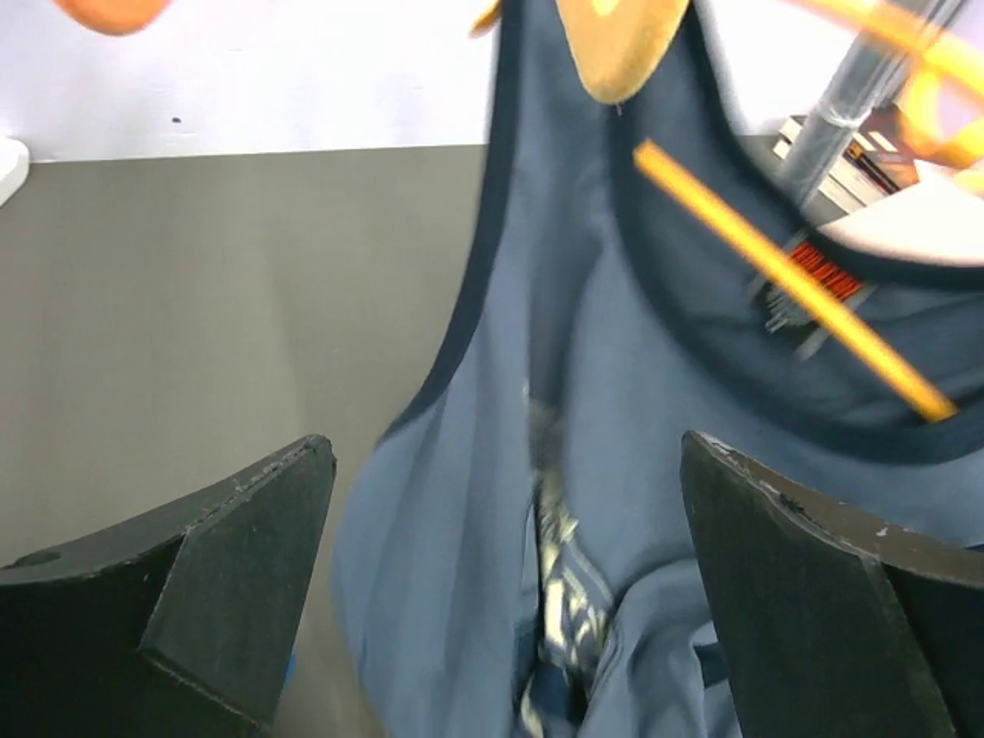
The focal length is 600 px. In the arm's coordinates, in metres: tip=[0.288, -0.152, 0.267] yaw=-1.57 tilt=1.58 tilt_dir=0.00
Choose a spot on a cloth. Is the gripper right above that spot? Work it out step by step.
Cloth: at (517, 588)
Spot straight below the gripper: (432, 662)
Gap right in the picture ≈ 0.036 m
Gap up in the picture ≈ 0.028 m
Picture right, in the arm's axes = (cos(yaw), sin(yaw)) = (cos(-1.57), sin(-1.57)) = (0.001, -1.000)
Picture up, in the arm's axes = (-sin(yaw), cos(yaw)) = (1.000, 0.001)
Move = gap right × picture right + gap up × picture up = 0.036 × (0.001, -1.000) + 0.028 × (1.000, 0.001) = (0.028, -0.036) m
Goal = tip + move = (0.288, -0.152) + (0.028, -0.036) = (0.316, -0.188) m
Distance to move = √(0.028² + (-0.036)²) = 0.046 m
Lined up (within 0.02 m)? 0.046 ≥ 0.02, so no
